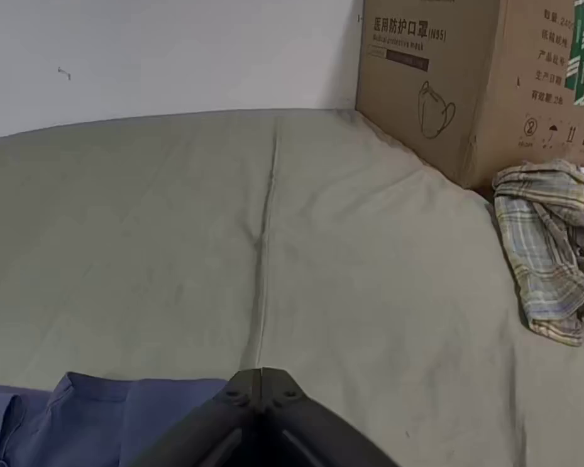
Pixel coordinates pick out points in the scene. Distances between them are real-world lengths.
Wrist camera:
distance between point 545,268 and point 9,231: 0.786 m
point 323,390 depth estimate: 0.284 m
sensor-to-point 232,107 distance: 1.050 m
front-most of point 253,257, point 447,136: Point 253,257
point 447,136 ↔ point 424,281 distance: 0.418 m
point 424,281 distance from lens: 0.412 m
